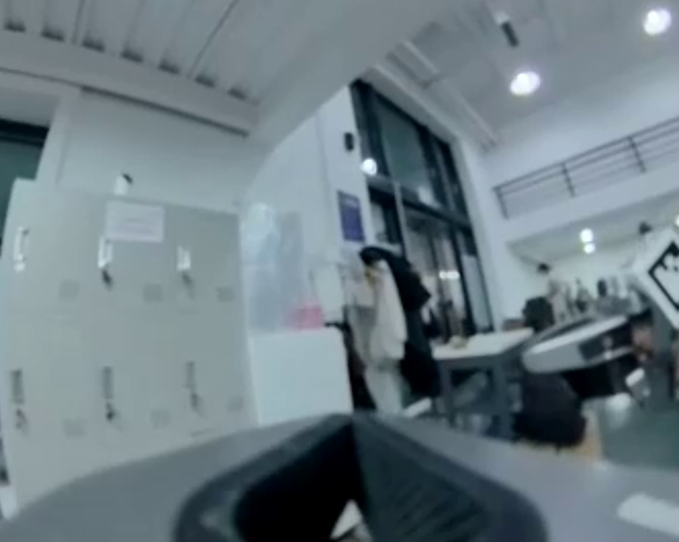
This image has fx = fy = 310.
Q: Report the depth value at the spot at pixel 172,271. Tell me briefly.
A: The z-distance from the camera to the spot at pixel 172,271 is 1101 millimeters.
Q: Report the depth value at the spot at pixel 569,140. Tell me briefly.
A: The z-distance from the camera to the spot at pixel 569,140 is 5171 millimeters.
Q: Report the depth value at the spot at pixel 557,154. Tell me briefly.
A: The z-distance from the camera to the spot at pixel 557,154 is 5359 millimeters.
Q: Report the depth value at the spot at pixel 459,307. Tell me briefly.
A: The z-distance from the camera to the spot at pixel 459,307 is 4375 millimeters.
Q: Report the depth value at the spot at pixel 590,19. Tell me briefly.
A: The z-distance from the camera to the spot at pixel 590,19 is 3680 millimeters.
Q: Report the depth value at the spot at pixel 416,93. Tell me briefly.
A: The z-distance from the camera to the spot at pixel 416,93 is 4606 millimeters.
